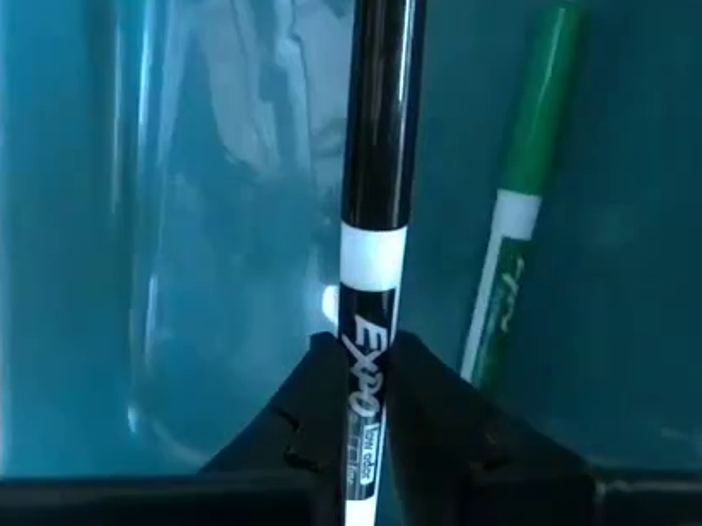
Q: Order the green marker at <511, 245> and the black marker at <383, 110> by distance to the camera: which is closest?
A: Looks like the black marker.
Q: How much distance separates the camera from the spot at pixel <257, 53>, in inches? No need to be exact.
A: I'd say 6 inches.
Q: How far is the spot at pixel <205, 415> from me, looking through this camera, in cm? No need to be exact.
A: It's roughly 18 centimeters from the lens.
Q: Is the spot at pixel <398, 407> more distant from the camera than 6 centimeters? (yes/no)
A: Yes.
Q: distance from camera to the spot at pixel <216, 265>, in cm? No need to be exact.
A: 16 centimeters.
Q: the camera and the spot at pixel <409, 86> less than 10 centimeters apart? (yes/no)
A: Yes.
